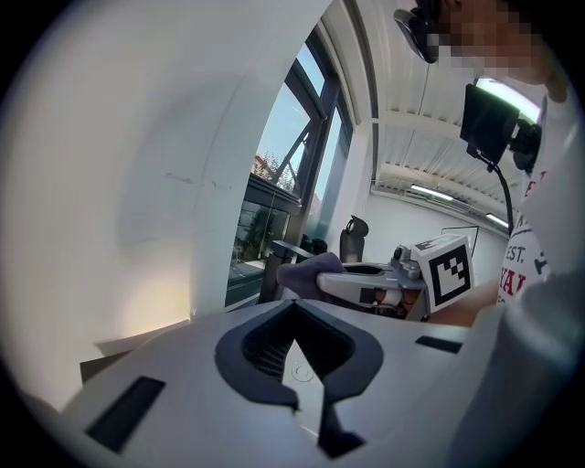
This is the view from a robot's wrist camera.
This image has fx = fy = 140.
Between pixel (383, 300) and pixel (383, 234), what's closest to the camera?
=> pixel (383, 300)
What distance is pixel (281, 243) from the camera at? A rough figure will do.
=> 32 cm
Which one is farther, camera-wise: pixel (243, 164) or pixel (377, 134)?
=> pixel (377, 134)
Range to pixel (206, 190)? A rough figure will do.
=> 21 cm
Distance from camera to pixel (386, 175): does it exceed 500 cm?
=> no
